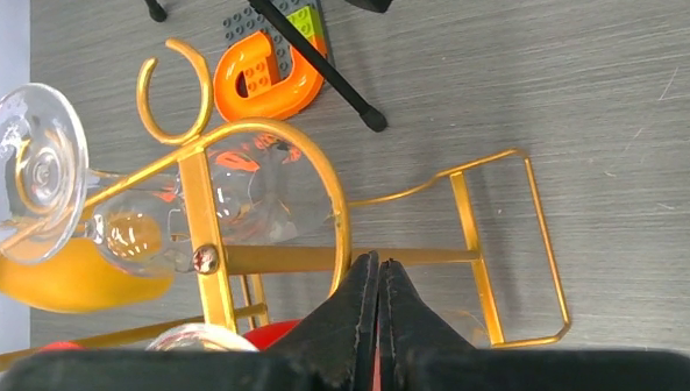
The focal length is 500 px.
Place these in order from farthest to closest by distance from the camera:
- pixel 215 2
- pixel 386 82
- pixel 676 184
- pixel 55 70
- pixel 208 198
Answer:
pixel 55 70, pixel 215 2, pixel 386 82, pixel 676 184, pixel 208 198

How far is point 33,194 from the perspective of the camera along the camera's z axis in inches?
7.92

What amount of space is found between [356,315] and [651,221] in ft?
1.214

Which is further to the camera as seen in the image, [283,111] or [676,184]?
[283,111]

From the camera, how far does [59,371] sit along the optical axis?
1.36 inches

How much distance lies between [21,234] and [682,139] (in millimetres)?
424

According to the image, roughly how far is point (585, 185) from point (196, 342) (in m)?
0.358

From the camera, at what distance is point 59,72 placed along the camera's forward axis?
784mm

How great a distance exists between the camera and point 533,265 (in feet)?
1.386

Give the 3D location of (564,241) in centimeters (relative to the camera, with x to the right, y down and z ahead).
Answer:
(18.6, 3.9, 41.0)

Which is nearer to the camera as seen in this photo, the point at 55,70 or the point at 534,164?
the point at 534,164

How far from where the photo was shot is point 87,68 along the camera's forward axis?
75.0 cm

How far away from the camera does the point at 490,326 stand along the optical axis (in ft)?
1.419

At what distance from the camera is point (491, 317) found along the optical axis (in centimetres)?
43.1

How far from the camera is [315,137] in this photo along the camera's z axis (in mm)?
545

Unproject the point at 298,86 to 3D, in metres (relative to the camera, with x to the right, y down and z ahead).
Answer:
(-0.046, -0.112, 0.526)

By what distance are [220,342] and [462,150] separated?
1.185 ft
